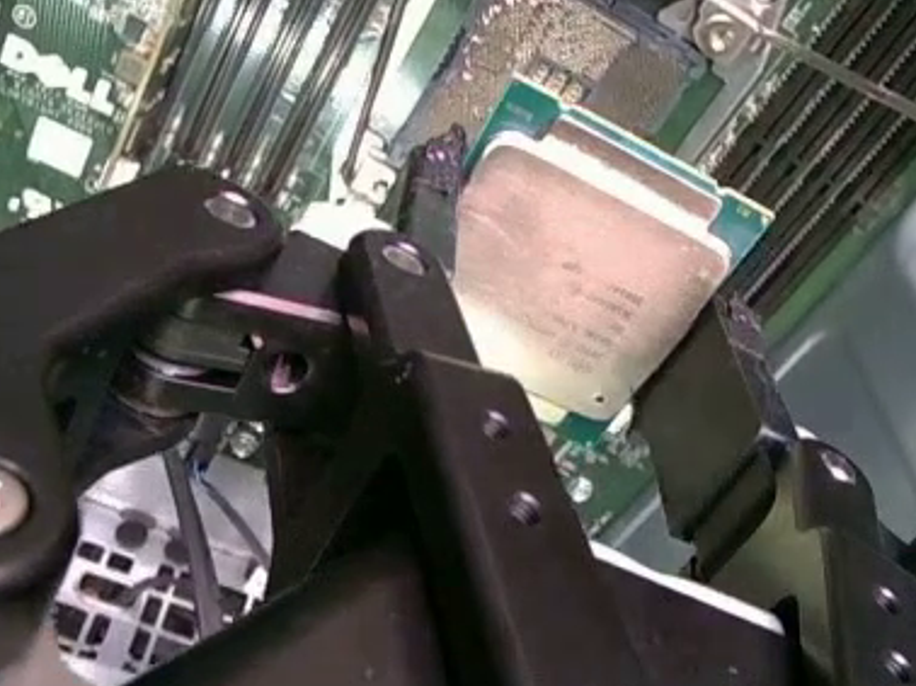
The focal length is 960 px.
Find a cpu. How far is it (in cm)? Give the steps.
Location: (556, 246)
Endpoints: (462, 197), (688, 328)
Apparent size = sqrt((688 - 462)**2 + (328 - 197)**2) = 261 px
True size ~ 4.2 cm
Depth = focal length * true size / apparent size = 960 * 4.2 / 261 = 15.4 cm
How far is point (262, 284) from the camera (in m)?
0.11
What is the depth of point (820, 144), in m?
0.22
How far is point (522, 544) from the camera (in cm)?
7.6
